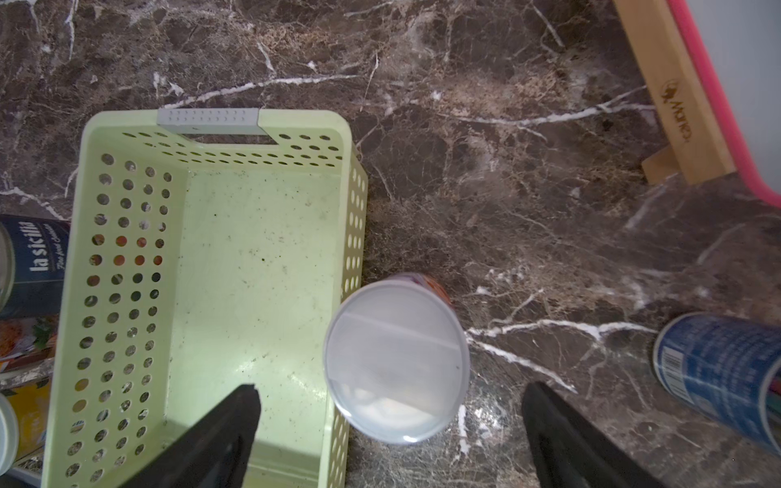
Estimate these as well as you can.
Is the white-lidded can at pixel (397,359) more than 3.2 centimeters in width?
yes
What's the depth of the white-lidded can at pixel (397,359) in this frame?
12.0 centimeters
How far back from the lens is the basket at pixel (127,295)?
22.8 centimeters
